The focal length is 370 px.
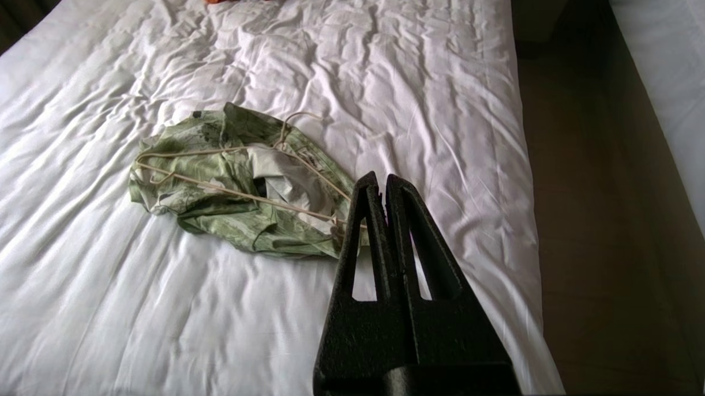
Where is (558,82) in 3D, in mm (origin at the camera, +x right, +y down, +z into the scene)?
(1010, -566, 1798)

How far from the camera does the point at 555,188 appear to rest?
4.716 feet

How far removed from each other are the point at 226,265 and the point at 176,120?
348 mm

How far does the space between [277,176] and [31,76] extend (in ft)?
2.10

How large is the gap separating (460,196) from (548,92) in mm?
1445

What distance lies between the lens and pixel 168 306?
1.713 ft

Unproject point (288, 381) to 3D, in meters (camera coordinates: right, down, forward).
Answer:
(-0.083, 0.238, 0.475)

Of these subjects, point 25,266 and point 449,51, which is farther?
point 449,51

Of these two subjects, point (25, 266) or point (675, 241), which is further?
point (675, 241)

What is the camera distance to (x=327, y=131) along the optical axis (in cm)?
71.7

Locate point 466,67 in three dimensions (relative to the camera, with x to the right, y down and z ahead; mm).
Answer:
(257, -295, 835)

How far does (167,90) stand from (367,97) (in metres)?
0.42

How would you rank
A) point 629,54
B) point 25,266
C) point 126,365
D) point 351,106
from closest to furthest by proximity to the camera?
point 126,365, point 25,266, point 351,106, point 629,54

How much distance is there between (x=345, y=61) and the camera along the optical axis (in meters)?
0.84

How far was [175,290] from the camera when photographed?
0.54 metres

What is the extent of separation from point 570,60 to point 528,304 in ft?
5.98

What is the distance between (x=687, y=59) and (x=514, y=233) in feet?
3.15

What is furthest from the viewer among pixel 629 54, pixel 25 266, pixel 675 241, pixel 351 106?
pixel 629 54

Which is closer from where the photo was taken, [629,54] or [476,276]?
[476,276]

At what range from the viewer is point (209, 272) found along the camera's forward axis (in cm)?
55.8

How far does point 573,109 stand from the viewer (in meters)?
1.70

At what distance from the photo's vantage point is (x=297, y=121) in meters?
0.73

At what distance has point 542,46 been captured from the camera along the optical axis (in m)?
1.87
